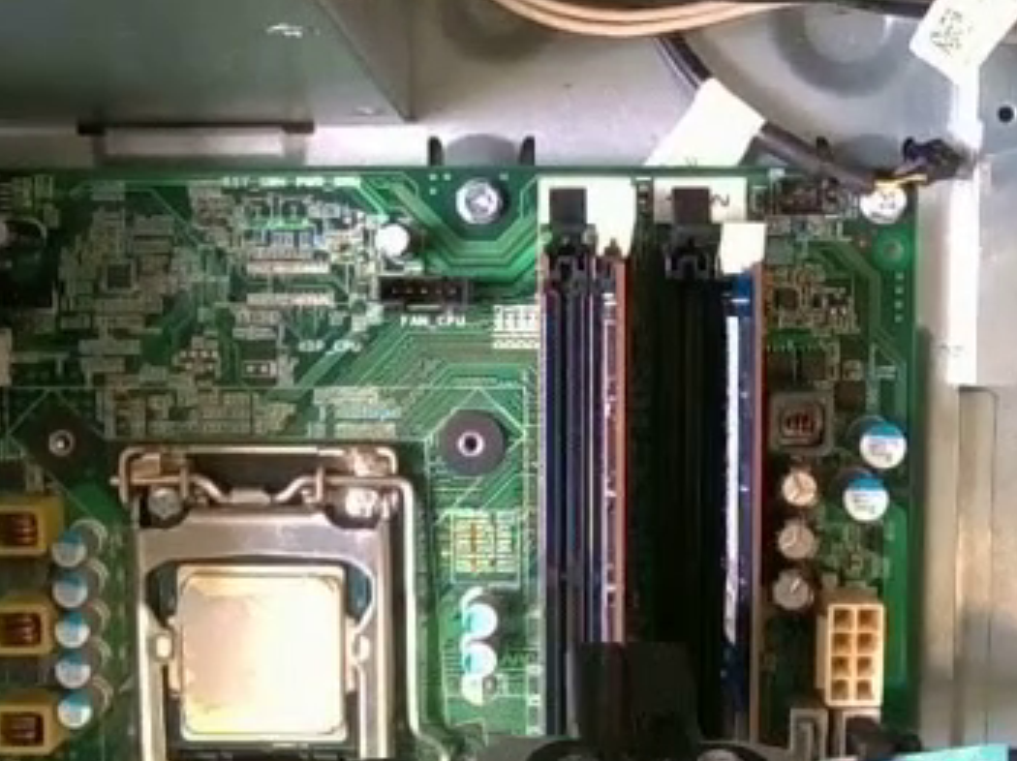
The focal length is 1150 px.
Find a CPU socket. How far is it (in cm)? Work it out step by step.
Position in the image: (274, 550)
Opposite edges: (139, 628), (418, 620)
Apparent size = √((418 - 139)² + (628 - 620)²) = 279 px
Real size ≈ 5.1 cm
Distance from the camera = focal length · real size / apparent size = 1150 · 5.1 / 279 = 21.0 cm
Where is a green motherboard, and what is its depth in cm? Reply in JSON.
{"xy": [123, 501], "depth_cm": 20.5}
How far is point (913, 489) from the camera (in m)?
0.218
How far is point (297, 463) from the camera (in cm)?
20.8
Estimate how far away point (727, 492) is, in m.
0.189
